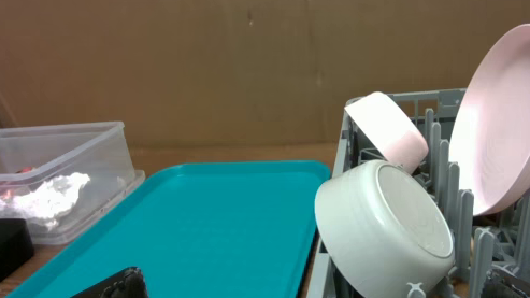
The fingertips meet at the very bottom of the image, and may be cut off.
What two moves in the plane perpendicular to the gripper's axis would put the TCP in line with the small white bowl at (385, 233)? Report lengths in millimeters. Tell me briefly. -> You'd move 46 millimeters right and 65 millimeters down.
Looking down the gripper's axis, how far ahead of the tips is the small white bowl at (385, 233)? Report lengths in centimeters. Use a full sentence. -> Depth-wise, along the approach, the small white bowl at (385, 233) lies in front of the fingers by 11.1 centimeters.
